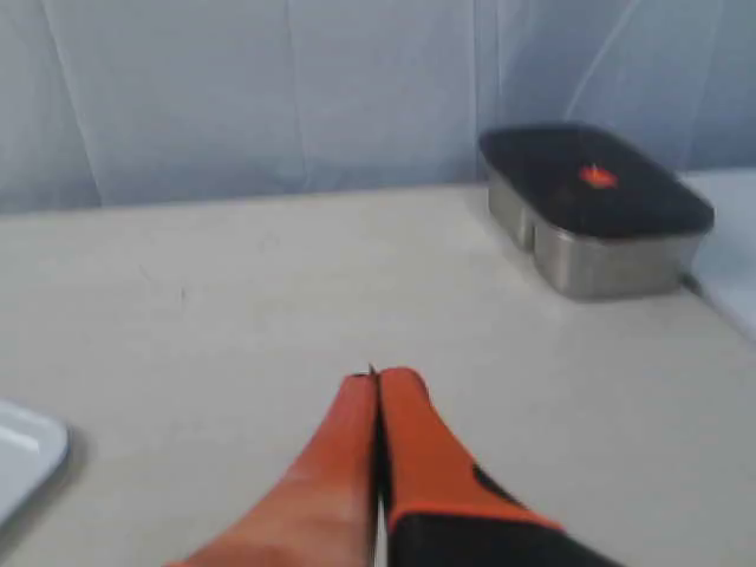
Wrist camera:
[request] What is the separation between the fingertips and the dark lid near (591, 207)? Roughly is fine.
[reply] 42cm
[request] Where does the tray near (21, 462) sit, left or right, with respect to the gripper?
[reply] left
